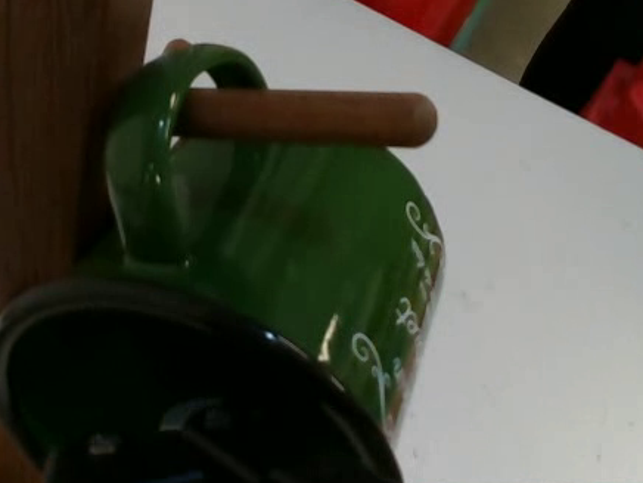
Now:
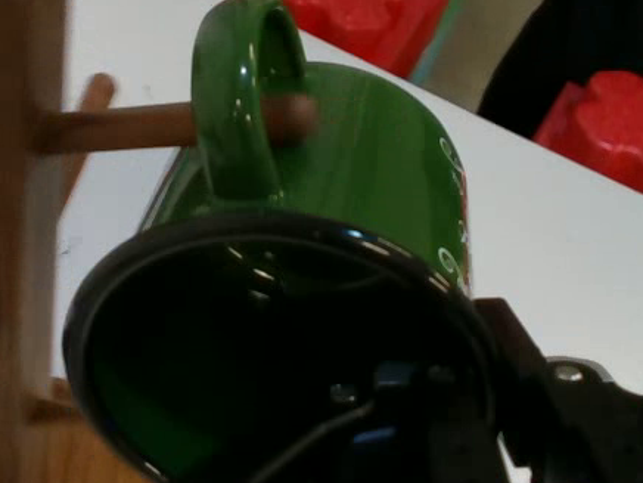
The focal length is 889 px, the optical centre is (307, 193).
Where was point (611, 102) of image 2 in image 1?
out of view
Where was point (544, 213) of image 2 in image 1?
[600, 196]
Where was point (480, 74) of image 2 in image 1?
[515, 48]
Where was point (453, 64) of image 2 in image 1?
[489, 36]
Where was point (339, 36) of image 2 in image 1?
[383, 3]
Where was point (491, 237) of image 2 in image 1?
[544, 220]
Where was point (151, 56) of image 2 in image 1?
[189, 19]
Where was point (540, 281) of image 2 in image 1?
[595, 268]
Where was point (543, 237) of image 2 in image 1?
[598, 221]
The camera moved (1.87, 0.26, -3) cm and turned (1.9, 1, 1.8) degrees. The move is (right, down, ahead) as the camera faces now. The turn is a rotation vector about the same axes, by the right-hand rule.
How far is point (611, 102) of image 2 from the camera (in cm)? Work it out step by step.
Match in image 1: out of view, so can't triangulate
Depth ≈ 84.6 cm
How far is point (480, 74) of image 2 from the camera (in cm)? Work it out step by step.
Match in image 1: (515, 48)
Lens distortion: small
Without the rotation = (515, 48) rotated by (-1.9, -1, -1.8) degrees = (494, 72)
Parallax in x = 494 − 480 = 14 px
Pixels from centre = 494 − 307 = 187 px
Depth = (focal length × move right − pixels from centre × move ahead) / parallax = (889 × 1.87 − 187 × (-3)) / 14 = (1662.43 − (-561)) / 14 = 2223.43 / 14 = 158.8 cm
